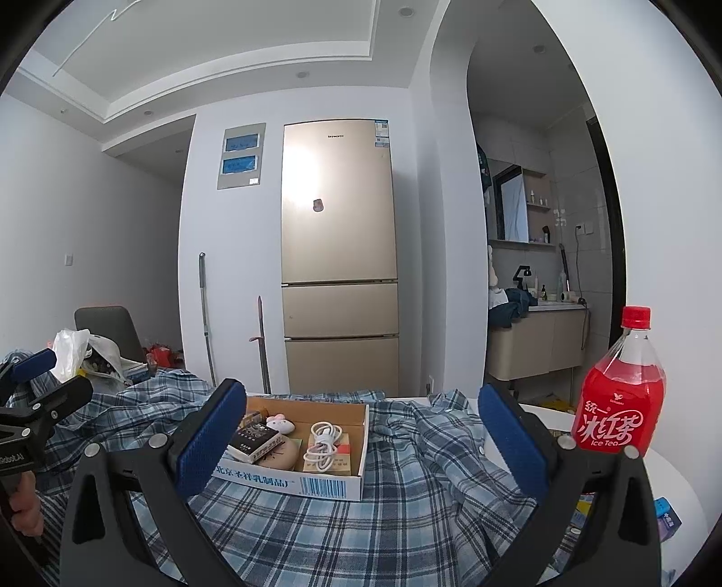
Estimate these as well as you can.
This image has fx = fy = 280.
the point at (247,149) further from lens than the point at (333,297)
Yes.

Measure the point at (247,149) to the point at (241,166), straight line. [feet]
Around 0.4 ft.

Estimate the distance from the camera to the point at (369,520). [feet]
Around 0.7 ft.

